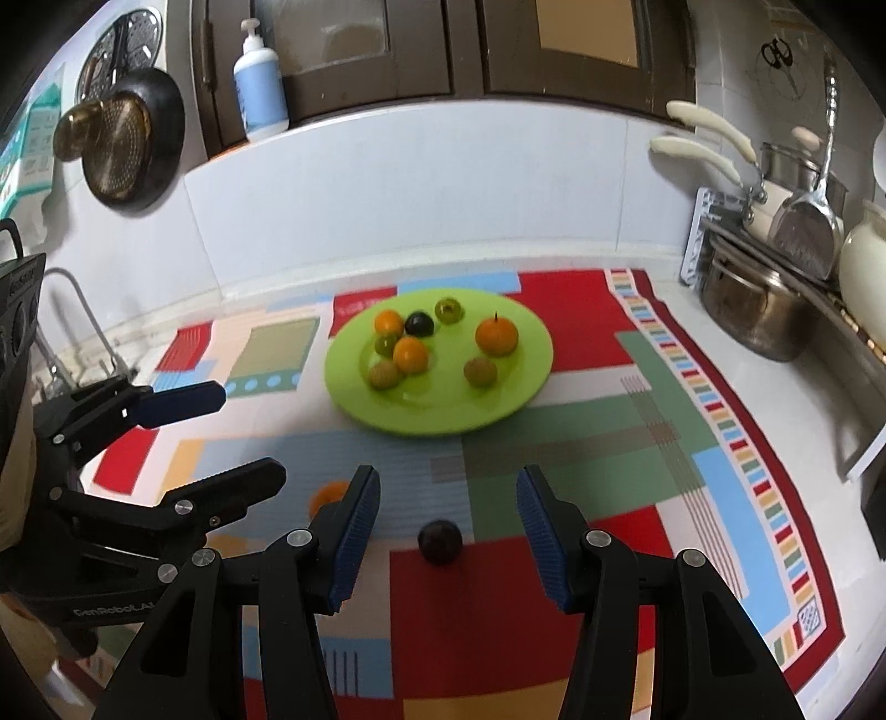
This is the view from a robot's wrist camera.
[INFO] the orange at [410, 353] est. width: 0.032 meters
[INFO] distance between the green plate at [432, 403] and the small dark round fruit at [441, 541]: 0.130 meters
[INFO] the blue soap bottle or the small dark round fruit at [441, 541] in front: the small dark round fruit
